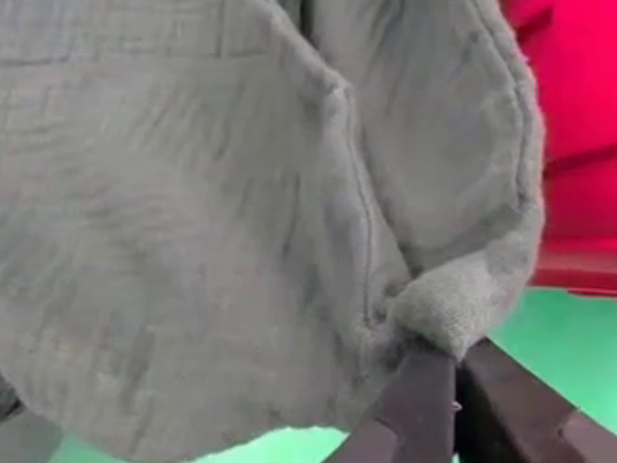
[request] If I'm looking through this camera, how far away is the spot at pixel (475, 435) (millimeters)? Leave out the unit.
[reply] 81
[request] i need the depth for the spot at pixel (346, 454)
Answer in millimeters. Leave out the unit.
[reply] 63
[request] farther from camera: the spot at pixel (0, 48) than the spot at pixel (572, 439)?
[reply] yes
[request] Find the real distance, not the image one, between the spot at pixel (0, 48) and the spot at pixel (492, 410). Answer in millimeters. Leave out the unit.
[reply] 193
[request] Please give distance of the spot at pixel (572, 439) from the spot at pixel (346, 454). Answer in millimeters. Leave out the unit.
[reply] 25
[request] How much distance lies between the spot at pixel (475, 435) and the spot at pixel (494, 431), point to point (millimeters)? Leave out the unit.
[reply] 9
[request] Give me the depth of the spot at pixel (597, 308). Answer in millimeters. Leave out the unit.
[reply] 320
